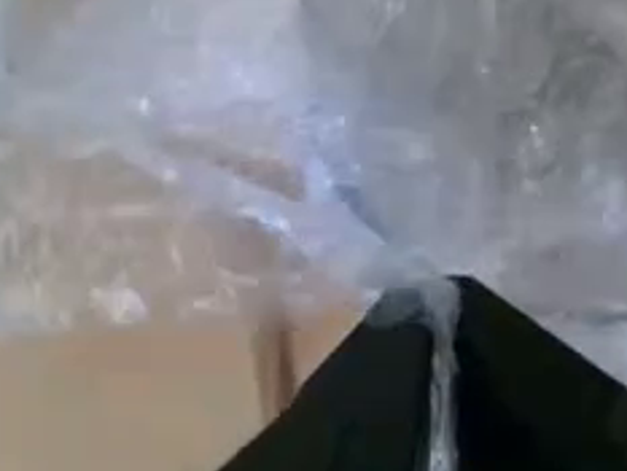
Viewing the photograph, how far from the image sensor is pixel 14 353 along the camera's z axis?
268mm

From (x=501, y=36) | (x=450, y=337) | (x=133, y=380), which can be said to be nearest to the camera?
(x=450, y=337)

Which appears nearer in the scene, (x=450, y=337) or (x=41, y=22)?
(x=450, y=337)

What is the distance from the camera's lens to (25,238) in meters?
0.26

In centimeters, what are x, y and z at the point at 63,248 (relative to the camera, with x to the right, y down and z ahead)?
(-7.1, 0.3, 25.5)

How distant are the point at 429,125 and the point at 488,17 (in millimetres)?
31

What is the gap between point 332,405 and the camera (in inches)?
2.82

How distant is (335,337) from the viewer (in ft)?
0.82

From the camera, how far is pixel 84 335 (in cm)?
26.3

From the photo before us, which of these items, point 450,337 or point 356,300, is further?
point 356,300

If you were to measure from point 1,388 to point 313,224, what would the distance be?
111 millimetres

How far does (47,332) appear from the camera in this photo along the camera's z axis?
264mm

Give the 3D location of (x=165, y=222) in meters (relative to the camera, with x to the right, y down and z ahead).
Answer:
(-0.041, -0.004, 0.248)

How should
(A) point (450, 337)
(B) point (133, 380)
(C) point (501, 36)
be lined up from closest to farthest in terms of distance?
(A) point (450, 337) → (C) point (501, 36) → (B) point (133, 380)

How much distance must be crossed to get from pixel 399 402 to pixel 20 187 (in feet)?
0.66

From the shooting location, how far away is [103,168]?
9.68 inches

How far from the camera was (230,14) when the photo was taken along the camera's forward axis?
22.9cm

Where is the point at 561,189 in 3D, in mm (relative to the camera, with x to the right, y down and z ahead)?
(64, -12, 221)

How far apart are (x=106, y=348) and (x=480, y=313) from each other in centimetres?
19.0

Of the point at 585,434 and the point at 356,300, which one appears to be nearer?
the point at 585,434

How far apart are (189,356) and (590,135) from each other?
12.9 cm

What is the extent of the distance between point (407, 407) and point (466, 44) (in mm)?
160

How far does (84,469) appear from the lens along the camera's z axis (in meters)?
0.28
